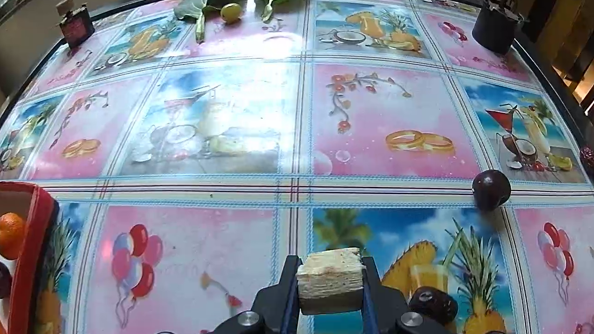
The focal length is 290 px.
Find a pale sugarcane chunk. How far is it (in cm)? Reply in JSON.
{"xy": [331, 278], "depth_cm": 10.3}
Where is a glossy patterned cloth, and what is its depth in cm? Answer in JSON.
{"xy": [240, 137], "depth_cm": 19.6}
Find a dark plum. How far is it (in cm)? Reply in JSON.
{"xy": [491, 188], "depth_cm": 16.4}
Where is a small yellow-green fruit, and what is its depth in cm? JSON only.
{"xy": [231, 11], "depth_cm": 27.8}
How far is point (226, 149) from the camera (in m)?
0.190
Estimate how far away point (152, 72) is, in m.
0.236
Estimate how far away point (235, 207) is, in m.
0.168
